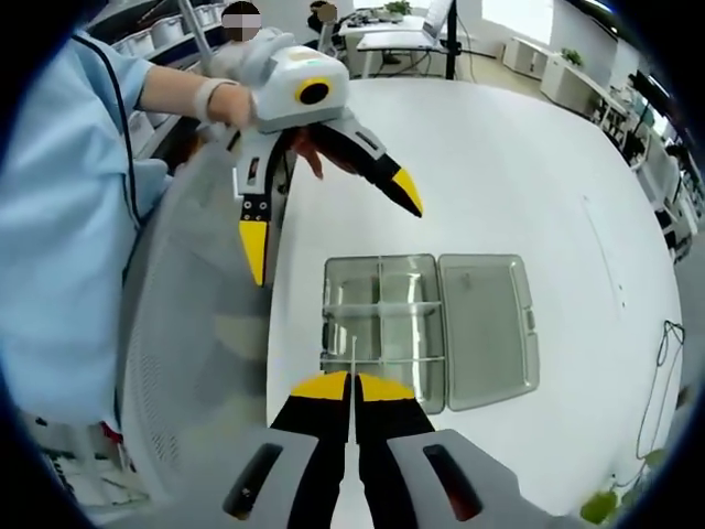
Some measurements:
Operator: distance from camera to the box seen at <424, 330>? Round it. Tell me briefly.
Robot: Looks like 24 centimeters.
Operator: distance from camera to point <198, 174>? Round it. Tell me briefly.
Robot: Looks like 22 centimeters.
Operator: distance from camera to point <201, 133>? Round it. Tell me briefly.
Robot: Looks like 137 centimeters.
